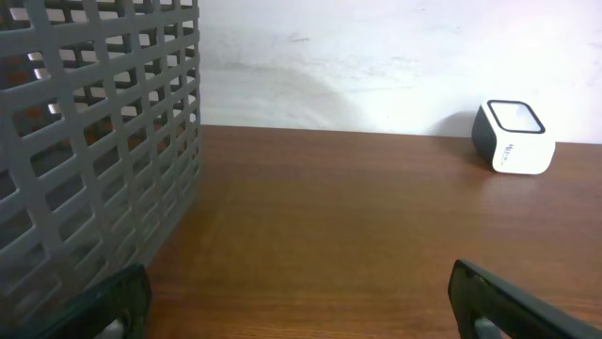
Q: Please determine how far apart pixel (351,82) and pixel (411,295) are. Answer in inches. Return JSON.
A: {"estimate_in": 16.2}
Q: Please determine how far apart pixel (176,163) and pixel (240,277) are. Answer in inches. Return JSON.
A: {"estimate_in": 5.3}
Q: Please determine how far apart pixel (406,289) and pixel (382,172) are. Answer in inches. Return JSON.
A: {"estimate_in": 8.8}
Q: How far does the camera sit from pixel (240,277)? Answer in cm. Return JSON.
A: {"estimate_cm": 30.4}
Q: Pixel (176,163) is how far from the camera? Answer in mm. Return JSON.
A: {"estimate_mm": 316}
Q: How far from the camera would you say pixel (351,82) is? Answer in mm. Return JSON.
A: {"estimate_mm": 587}
